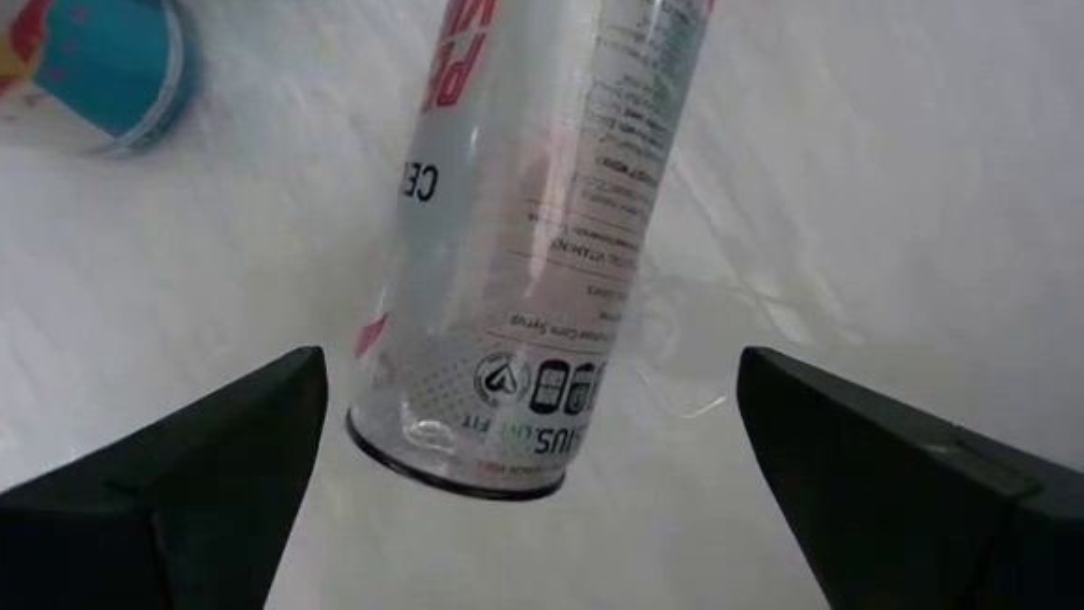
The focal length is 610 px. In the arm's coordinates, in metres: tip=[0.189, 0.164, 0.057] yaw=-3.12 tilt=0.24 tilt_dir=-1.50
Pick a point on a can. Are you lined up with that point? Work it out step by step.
Can: at (575, 12)
Going straight down, the gripper lands at: (540, 361)
Offset right in the image ≈ 0.005 m
Offset up in the image ≈ 0.065 m
Image right, in the arm's axes = (cos(yaw), sin(yaw)) = (cos(-3.12), sin(-3.12)) = (-1.000, -0.022)
Image up, in the arm's axes = (-sin(yaw), cos(yaw)) = (0.022, -1.000)
Move = offset right · image right + offset up · image up = 0.005 · (-1.000, -0.022) + 0.065 · (0.022, -1.000) = (-0.004, -0.065) m
Target = tip + move = (0.189, 0.164) + (-0.004, -0.065) = (0.185, 0.099) m
Length of the move = √((-0.004)² + (-0.065)²) = 0.065 m
Lined up (within 0.02 m)? 0.065 ≥ 0.02, so no
